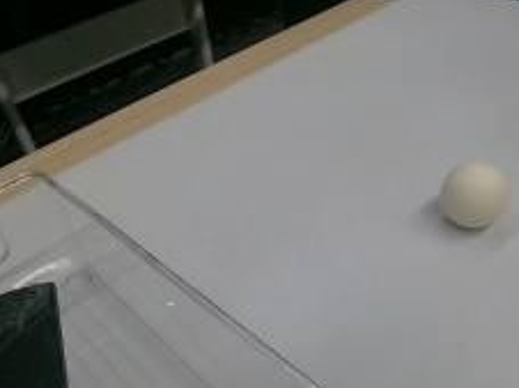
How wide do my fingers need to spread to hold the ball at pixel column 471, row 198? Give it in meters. 0.039
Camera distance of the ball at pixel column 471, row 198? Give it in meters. 0.292
